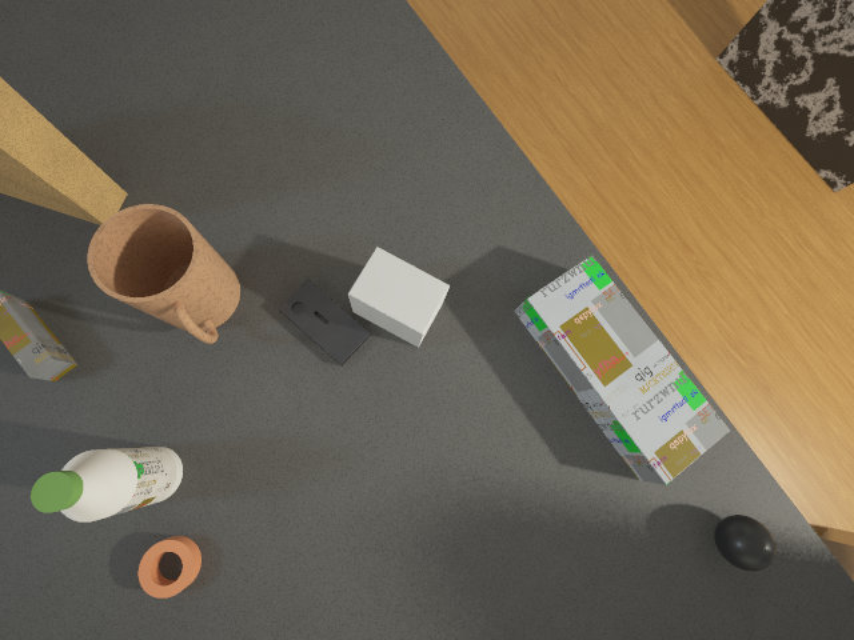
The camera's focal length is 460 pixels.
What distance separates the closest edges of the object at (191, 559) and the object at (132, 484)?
~4 centimeters
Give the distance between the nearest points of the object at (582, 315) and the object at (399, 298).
~9 centimeters
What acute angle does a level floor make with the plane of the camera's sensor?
~15 deg
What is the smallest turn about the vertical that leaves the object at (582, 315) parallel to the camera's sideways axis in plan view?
~55 deg
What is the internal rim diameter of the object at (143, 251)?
~9 centimeters
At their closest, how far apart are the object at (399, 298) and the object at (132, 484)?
~25 centimeters
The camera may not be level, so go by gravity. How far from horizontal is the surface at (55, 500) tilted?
~1 deg
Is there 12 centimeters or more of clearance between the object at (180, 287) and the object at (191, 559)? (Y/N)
Y
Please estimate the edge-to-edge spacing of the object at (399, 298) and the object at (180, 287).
~14 centimeters
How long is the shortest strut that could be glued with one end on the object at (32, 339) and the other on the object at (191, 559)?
~22 centimeters
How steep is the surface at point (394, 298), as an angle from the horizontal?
~0 deg
